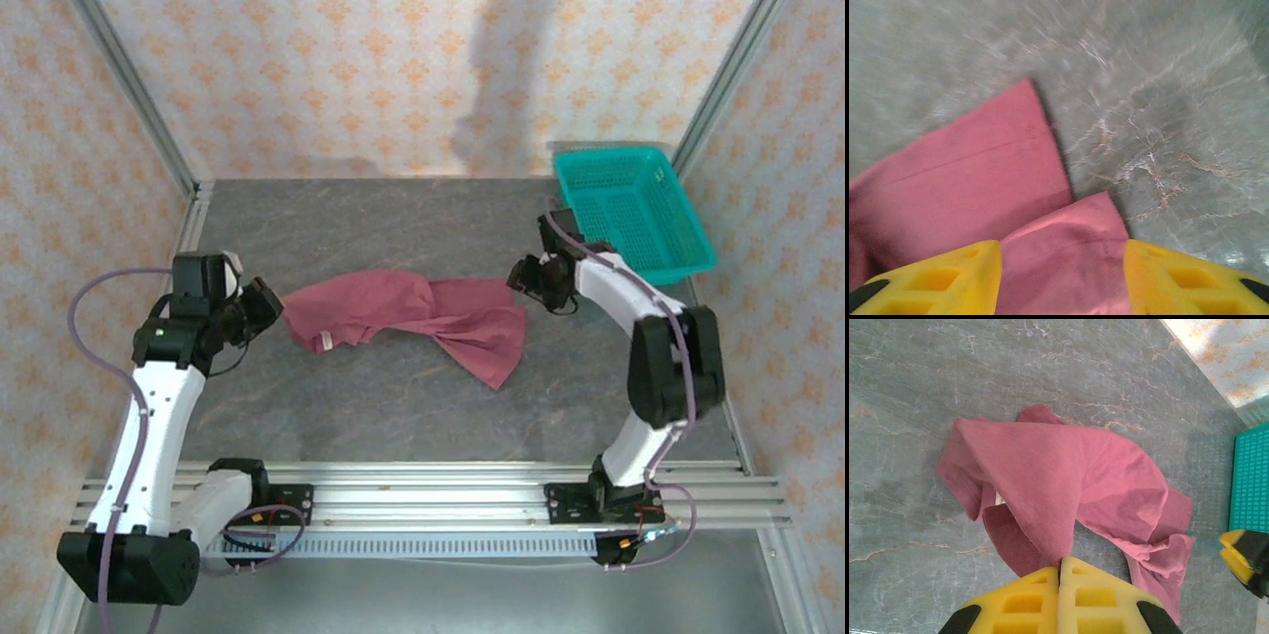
How far must I push the gripper forward so the fingertips line up with the t-shirt at column 967, row 184?
0.089 m in the pointing direction.
The t-shirt at column 967, row 184 sideways from the fingers: how far?
Roughly 0.069 m to the left.
